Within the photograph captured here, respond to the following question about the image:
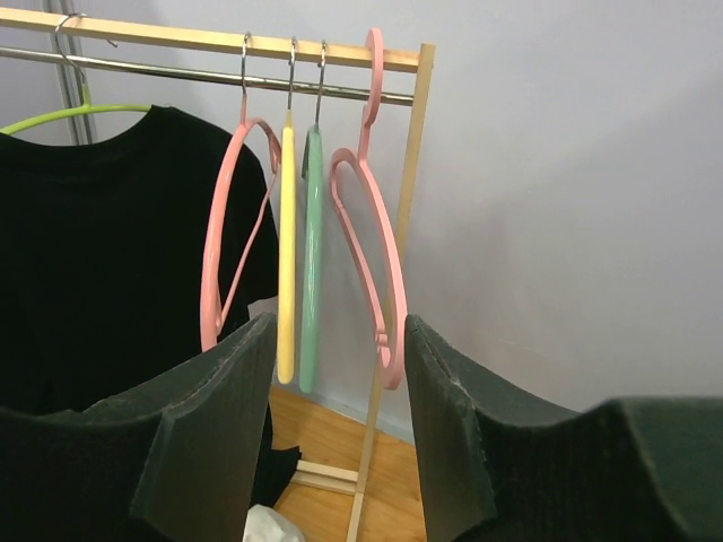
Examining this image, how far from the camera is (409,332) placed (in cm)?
13.5

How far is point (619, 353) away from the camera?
57.5 cm

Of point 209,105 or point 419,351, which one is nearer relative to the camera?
point 419,351

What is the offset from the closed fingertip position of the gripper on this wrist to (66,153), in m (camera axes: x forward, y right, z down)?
(0.272, -0.277, -0.131)

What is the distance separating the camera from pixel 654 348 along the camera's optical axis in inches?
21.77

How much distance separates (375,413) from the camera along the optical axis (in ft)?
1.846

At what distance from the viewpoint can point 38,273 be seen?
1.391 ft

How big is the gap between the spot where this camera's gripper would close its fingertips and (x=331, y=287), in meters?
0.581

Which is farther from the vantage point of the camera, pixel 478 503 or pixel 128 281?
pixel 128 281

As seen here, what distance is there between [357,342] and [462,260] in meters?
0.244

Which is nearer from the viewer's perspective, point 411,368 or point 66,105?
point 411,368

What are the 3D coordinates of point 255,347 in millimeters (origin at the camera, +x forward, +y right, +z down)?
(120, -28, 22)

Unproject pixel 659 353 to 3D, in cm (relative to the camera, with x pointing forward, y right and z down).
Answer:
(55.3, 38.3, 10.9)

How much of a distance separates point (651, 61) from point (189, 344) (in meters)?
0.634

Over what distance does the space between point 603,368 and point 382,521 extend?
375mm

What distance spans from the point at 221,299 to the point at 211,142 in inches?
7.85

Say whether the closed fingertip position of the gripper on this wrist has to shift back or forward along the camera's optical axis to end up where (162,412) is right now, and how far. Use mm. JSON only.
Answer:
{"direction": "back", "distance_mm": 81}

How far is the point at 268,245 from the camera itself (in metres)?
0.671

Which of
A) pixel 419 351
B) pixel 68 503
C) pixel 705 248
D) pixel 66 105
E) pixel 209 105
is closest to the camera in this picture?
pixel 68 503

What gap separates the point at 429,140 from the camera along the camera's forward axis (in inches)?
22.50

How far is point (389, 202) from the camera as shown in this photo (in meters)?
0.627

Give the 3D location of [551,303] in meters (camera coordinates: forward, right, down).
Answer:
(0.587, 0.260, 0.047)

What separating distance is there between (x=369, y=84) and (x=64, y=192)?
36.9 cm

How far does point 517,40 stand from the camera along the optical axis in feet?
1.606

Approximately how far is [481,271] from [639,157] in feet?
0.753

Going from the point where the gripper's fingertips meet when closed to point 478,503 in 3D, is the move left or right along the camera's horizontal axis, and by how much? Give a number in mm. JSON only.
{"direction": "right", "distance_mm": 24}

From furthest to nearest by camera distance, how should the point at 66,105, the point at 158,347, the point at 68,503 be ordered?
the point at 66,105 → the point at 158,347 → the point at 68,503
